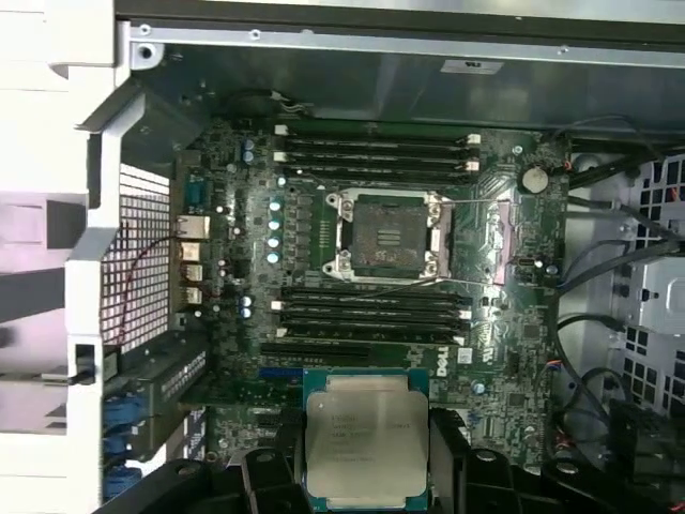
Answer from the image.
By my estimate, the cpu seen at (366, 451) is 144 mm from the camera.
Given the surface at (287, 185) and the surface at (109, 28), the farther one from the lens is the surface at (287, 185).
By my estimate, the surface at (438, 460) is 130 mm from the camera.
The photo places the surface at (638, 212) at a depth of 343 mm.
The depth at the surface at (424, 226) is 341 mm.
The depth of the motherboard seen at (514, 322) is 349 mm.
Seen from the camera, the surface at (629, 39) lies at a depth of 188 mm.
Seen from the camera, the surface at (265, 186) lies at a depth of 343 mm.
